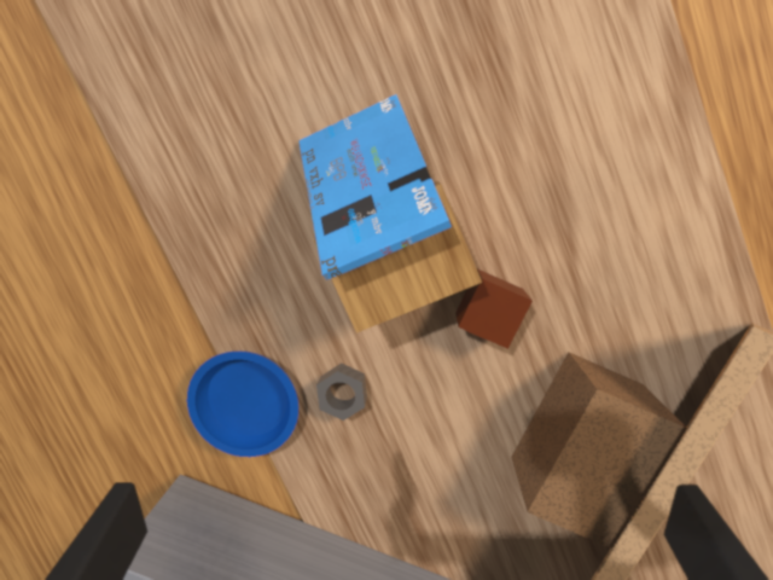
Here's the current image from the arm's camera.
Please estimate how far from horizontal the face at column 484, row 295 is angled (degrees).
0

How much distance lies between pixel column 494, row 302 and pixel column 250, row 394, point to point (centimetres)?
15.1

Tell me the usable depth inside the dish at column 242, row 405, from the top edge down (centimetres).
0.9

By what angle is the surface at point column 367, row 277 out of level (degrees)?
0

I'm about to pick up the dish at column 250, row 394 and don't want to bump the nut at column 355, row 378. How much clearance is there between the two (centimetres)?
1.2

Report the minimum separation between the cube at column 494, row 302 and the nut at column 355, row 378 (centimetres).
6.3

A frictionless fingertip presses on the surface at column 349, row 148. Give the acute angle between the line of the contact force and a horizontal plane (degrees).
40

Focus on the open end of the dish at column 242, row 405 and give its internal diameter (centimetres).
5.5

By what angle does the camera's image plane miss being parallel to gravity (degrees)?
77

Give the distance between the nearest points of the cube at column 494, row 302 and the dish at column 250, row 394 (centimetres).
9.9

